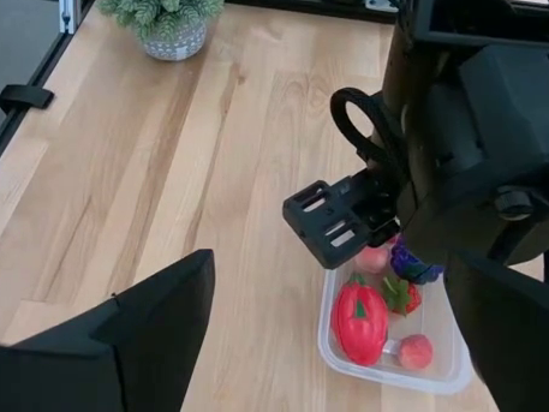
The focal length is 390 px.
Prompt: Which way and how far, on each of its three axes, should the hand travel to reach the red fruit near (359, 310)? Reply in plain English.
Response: Should be 4.4 centimetres to the right, 13.9 centimetres down and 16.8 centimetres forward.

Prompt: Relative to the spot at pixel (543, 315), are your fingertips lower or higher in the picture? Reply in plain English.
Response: The fingertips are higher in the picture.

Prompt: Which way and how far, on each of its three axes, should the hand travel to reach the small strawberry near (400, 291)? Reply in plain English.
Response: Should be 8.5 centimetres to the right, 14.0 centimetres down and 19.6 centimetres forward.

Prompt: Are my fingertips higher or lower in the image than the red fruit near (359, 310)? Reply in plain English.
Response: In the image, the fingertips appear higher than the red fruit near (359, 310).

